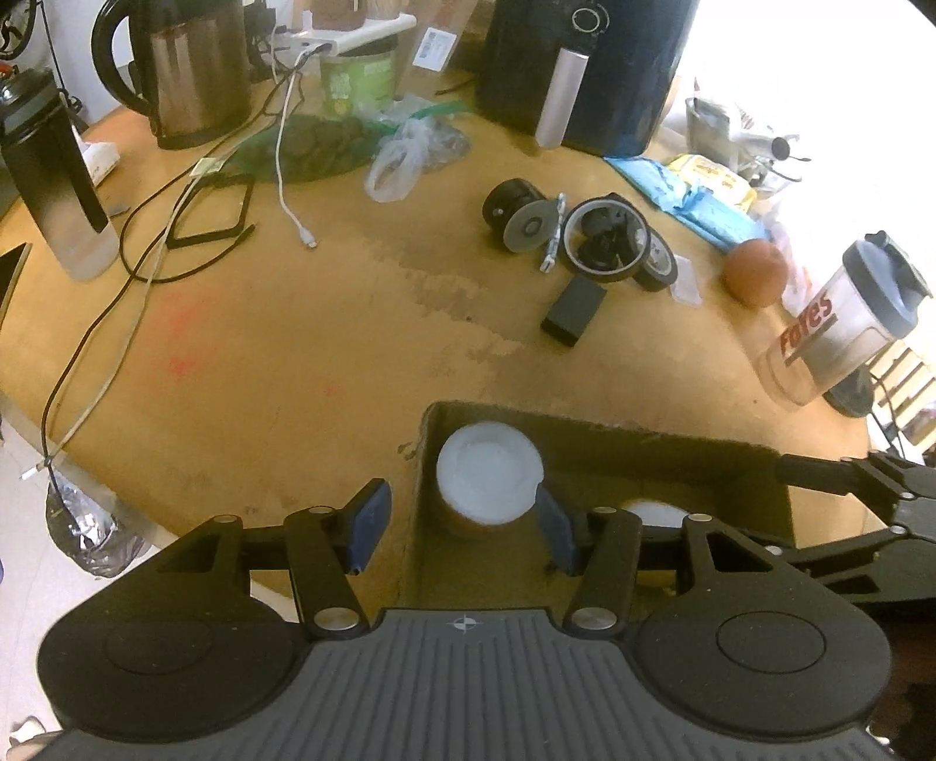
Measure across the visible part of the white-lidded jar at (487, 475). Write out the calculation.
Real span ≈ 5.3 cm
Endpoints: (470, 520), (507, 424)
Apparent span = √((507 − 470)² + (520 − 424)²) = 103 px
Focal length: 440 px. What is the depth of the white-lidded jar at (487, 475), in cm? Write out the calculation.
Distance = focal length × real span ÷ apparent span = 440 × 5.3 ÷ 103 = 22.6 cm
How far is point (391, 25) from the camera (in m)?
0.38
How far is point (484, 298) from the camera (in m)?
0.35
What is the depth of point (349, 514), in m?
0.11
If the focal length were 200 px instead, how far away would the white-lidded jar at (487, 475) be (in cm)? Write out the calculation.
Distance = focal length × real span ÷ apparent span = 200 × 5.3 ÷ 103 = 10.3 cm
